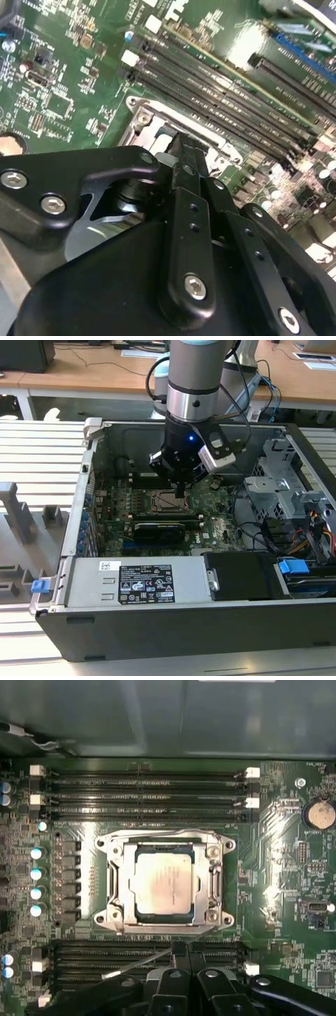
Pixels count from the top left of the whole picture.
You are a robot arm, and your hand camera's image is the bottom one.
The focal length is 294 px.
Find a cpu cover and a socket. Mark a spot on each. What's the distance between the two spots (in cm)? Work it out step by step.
Cpu cover: at (211, 884), depth ≈ 21.0 cm
Socket: at (165, 884), depth ≈ 20.7 cm
Difference across the image ≈ 3.3 cm
Depth difference = 21.0 − 20.7 = 0.3 cm
Total distance = √(difference across the image² + depth difference²) = √(3.3² + 0.3²) = 3.3 cm
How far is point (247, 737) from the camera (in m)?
0.176
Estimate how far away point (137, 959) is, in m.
0.214
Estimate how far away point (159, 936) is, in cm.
21.6
